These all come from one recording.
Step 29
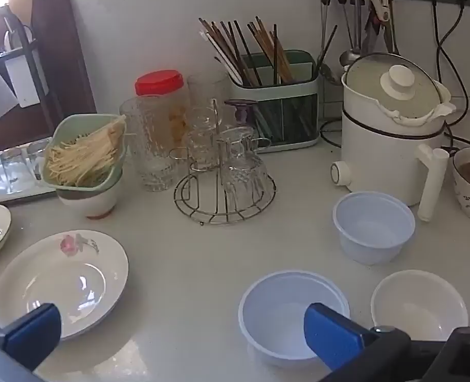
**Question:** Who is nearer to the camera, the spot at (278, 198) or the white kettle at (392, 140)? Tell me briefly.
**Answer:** The white kettle at (392, 140).

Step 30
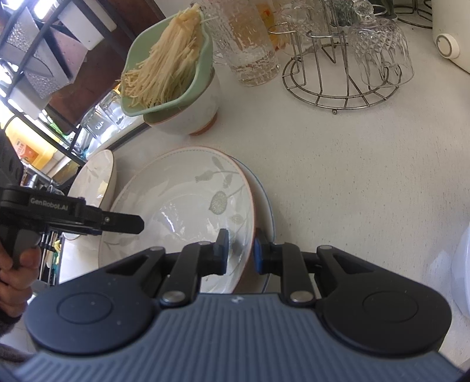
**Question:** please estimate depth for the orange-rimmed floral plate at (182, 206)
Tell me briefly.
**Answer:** Depth: 206 millimetres.

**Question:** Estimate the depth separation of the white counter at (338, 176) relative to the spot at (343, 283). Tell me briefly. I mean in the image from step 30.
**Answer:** 131 millimetres, approximately.

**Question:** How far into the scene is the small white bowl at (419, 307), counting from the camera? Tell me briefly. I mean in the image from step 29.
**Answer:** I'd estimate 411 millimetres.

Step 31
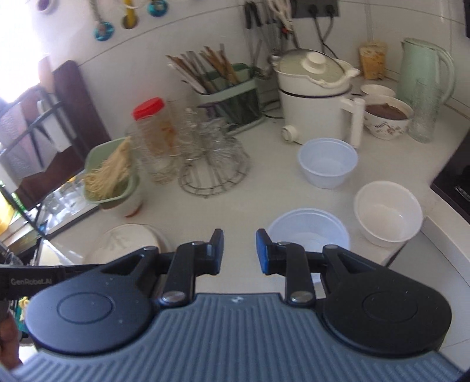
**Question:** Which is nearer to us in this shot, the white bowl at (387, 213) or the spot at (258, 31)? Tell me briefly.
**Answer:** The white bowl at (387, 213) is closer to the camera.

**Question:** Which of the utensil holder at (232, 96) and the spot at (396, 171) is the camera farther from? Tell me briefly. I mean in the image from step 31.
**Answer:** I think the utensil holder at (232, 96).

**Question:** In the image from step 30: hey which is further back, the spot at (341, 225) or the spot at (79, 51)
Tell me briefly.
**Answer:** The spot at (79, 51) is further away.

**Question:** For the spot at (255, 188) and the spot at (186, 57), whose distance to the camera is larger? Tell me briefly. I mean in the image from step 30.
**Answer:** the spot at (186, 57)

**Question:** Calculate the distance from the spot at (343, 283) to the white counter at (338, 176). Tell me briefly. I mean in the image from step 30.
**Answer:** Estimated: 148 millimetres.

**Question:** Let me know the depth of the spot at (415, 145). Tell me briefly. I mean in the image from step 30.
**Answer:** It's 163 millimetres away.

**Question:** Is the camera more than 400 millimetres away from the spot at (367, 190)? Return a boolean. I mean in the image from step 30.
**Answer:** false

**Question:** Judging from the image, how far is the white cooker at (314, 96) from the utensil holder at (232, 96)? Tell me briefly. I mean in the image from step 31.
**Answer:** roughly 226 millimetres

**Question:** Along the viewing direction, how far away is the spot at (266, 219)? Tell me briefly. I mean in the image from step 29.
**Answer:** 579 millimetres from the camera.

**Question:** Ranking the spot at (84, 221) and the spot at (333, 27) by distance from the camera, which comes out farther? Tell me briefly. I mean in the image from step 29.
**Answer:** The spot at (333, 27) is more distant.

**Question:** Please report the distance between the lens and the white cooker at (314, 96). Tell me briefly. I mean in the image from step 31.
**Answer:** The white cooker at (314, 96) sits about 394 millimetres away.

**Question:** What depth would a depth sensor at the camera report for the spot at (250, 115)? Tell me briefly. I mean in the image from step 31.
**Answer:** 600 millimetres.

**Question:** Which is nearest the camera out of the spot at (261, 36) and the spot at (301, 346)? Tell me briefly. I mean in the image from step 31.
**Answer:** The spot at (301, 346) is in front.

